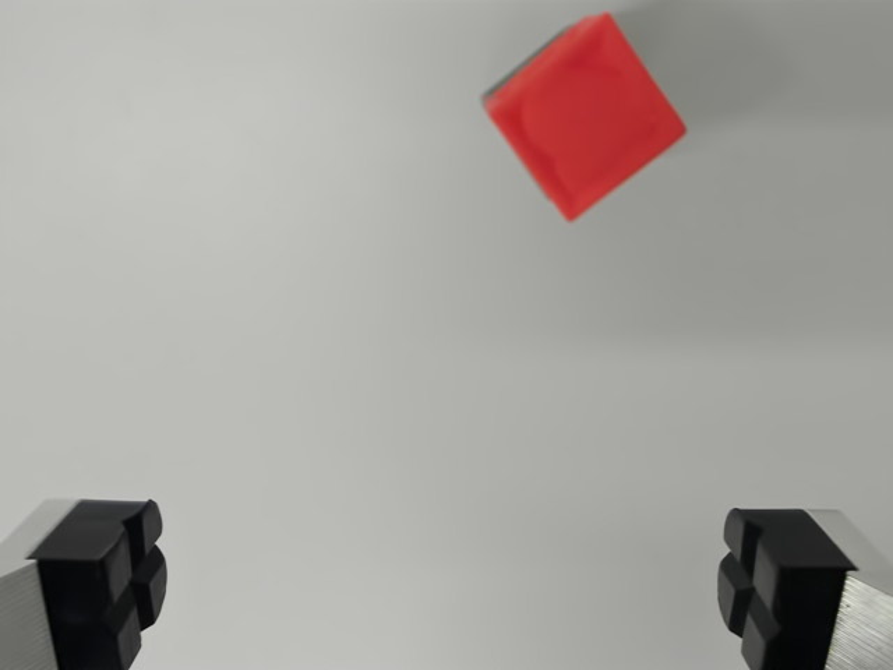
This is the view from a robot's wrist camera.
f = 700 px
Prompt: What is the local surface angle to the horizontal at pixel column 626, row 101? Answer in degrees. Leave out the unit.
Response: 1

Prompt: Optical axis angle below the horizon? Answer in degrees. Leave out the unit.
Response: 69

